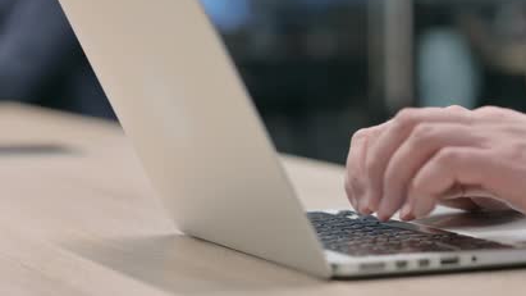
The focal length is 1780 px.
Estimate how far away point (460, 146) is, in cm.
104.8
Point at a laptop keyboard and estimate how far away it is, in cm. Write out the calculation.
Pixel: (387, 236)
Edges: (315, 228), (507, 246)
Size in pixels = √((507 - 315)² + (246 - 228)²) = 193 px
Physical size ≈ 11.6 cm
Depth = focal length × physical size / size in pixels = 1780 × 11.6 / 193 = 107.0 cm
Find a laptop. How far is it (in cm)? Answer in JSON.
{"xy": [236, 142], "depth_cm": 98.3}
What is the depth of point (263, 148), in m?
0.96
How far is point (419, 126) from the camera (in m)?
1.05
